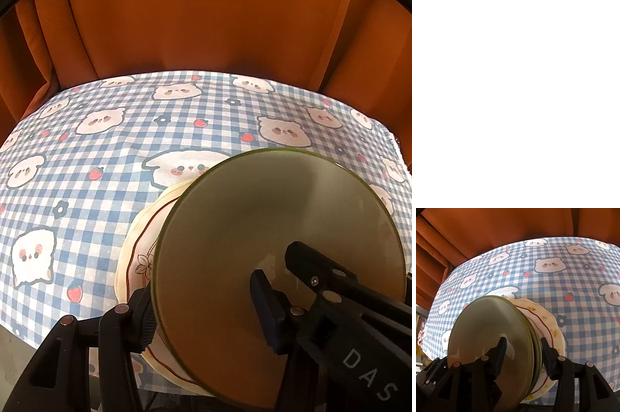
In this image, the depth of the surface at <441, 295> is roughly 44.2 cm.
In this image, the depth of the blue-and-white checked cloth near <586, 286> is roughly 20.2 cm.
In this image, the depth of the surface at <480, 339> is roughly 13.0 cm.
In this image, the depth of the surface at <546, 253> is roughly 30.1 cm.
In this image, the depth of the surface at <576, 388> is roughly 11.8 cm.
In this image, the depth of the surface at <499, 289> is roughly 28.4 cm.
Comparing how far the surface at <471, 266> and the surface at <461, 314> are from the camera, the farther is the surface at <471, 266>.
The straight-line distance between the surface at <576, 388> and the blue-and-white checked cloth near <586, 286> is 24.6 cm.
